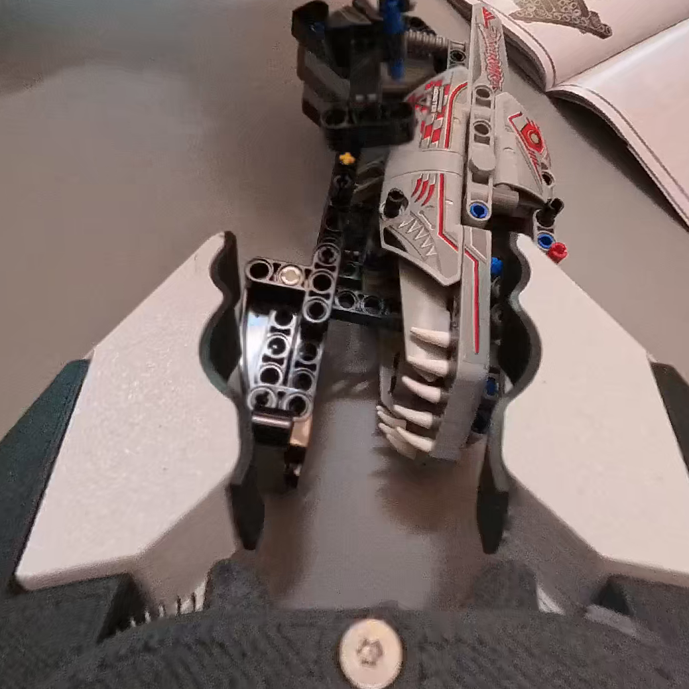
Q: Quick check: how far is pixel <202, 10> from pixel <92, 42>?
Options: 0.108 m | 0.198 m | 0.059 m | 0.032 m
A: 0.059 m
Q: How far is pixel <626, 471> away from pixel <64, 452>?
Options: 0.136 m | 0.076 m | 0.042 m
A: 0.076 m
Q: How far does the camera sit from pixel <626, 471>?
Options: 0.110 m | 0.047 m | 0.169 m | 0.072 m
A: 0.072 m
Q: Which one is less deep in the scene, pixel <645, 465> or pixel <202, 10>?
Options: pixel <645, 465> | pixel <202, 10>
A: pixel <645, 465>
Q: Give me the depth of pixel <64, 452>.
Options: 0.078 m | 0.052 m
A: 0.078 m
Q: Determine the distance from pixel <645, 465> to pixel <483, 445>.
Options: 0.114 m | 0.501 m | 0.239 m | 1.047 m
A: 0.114 m
